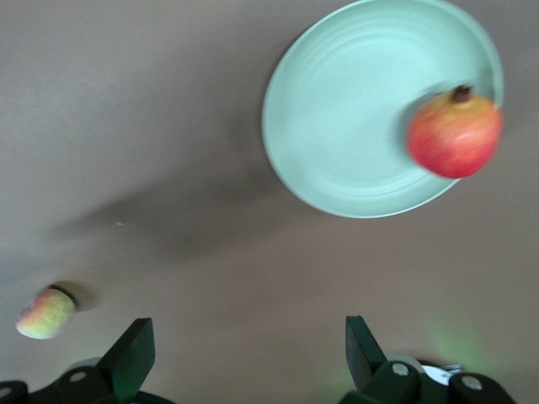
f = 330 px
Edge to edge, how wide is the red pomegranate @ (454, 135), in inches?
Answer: Roughly 2.9in.
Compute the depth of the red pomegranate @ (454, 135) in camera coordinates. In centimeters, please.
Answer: Roughly 27.4cm.
